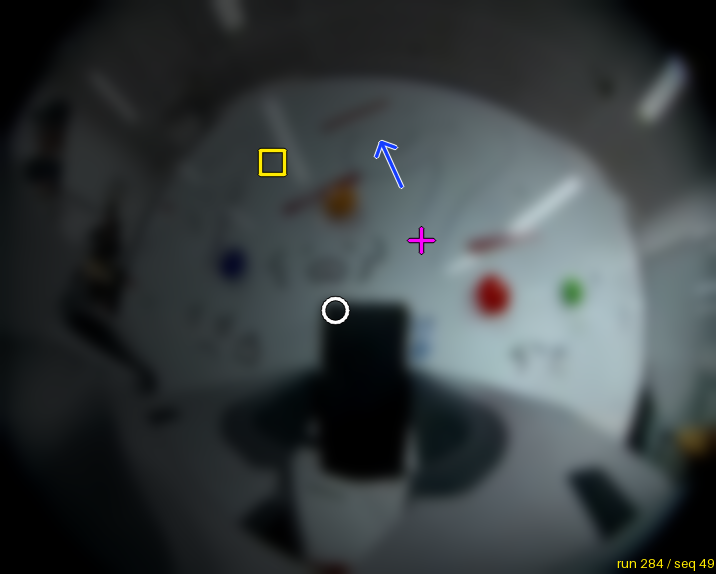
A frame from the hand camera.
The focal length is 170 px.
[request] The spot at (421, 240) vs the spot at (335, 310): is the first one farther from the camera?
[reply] Yes
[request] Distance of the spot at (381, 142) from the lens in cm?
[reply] 16.1cm
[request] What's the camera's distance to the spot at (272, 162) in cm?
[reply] 16.6cm
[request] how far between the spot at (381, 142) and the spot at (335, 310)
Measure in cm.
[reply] 20.2cm
